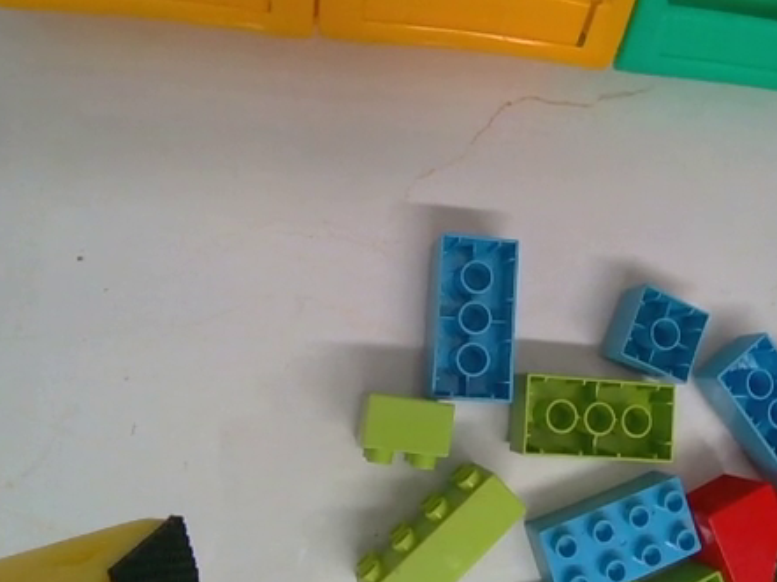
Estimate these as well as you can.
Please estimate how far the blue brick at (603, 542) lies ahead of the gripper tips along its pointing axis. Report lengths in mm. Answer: 129mm
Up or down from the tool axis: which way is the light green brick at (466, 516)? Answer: Down
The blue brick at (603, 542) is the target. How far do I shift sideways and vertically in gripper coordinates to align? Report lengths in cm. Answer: Right 4.9cm, down 12.9cm
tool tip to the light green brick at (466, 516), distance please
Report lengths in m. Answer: 0.160m
